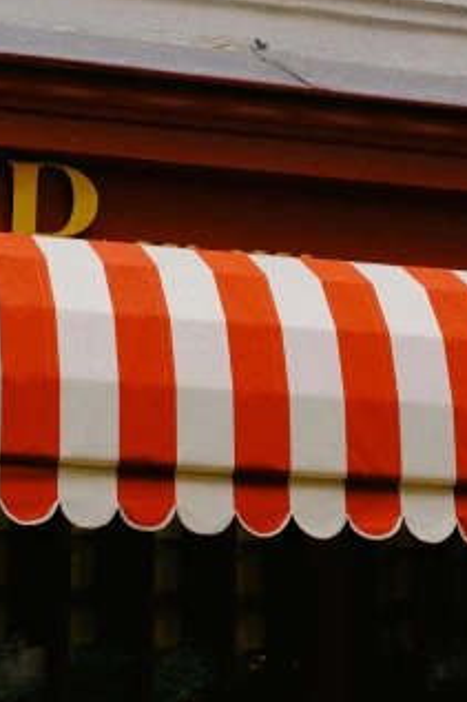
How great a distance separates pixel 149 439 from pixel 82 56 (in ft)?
6.61

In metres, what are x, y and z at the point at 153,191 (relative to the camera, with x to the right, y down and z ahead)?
(-0.27, -0.54, 7.28)

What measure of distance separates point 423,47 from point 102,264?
267cm

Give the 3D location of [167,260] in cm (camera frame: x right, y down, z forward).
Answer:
(-19, -26, 622)

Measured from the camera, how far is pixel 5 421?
562cm

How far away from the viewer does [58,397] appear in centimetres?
567

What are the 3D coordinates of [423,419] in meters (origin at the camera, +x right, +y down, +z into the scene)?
(0.53, 0.19, 5.92)

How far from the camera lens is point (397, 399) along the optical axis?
5.92 metres

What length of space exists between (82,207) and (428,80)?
1.58 meters

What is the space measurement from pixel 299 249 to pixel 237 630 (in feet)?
4.99

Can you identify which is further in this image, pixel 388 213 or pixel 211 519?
pixel 388 213

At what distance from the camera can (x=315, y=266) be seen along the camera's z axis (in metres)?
6.42

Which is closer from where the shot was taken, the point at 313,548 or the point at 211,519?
the point at 211,519

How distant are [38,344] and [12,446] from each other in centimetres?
29

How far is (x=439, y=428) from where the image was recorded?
19.4 feet

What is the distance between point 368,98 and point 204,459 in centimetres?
195

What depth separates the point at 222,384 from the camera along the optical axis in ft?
19.1

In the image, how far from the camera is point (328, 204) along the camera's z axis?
24.4ft

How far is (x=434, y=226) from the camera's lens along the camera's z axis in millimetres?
7536

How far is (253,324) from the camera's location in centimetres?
594
